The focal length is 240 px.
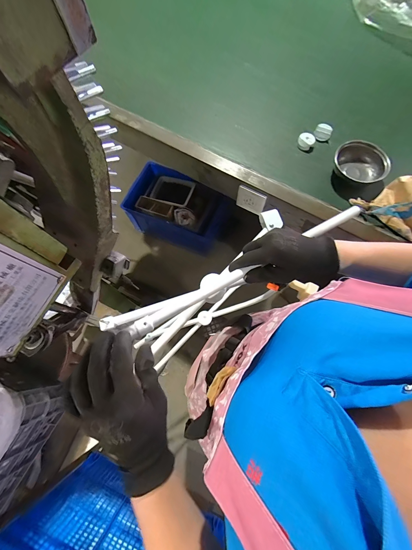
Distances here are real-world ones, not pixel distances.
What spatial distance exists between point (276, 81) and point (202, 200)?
881 mm

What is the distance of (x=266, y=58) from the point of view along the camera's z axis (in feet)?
3.611

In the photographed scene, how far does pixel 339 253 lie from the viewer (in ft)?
1.155

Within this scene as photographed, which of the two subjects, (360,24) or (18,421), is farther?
(360,24)

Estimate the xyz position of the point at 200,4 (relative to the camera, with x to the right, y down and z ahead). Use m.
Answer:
(-0.027, -1.246, 1.108)

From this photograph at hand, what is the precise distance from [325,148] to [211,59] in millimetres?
1048

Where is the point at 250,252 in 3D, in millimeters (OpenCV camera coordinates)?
(66, -33, 355)

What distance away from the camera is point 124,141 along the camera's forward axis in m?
0.874

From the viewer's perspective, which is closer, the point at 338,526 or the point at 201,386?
the point at 338,526

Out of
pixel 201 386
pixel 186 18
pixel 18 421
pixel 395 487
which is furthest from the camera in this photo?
pixel 186 18

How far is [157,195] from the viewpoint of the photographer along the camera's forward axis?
1.695 metres

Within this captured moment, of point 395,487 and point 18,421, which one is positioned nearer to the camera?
point 395,487

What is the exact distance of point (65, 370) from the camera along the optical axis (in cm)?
75.3

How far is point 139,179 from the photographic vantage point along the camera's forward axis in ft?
4.566

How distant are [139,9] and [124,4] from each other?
105mm

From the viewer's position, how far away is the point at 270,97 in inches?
31.92

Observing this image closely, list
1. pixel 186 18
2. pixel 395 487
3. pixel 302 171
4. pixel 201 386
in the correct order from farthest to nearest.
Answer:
pixel 186 18, pixel 302 171, pixel 201 386, pixel 395 487

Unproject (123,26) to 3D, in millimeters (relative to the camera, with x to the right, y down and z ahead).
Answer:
(-514, -1544, 1493)

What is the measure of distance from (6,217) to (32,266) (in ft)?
0.140

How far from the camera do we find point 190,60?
1461 mm

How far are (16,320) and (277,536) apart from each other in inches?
9.07

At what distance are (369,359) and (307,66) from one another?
1239mm

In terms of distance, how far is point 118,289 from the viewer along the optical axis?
1.268 m
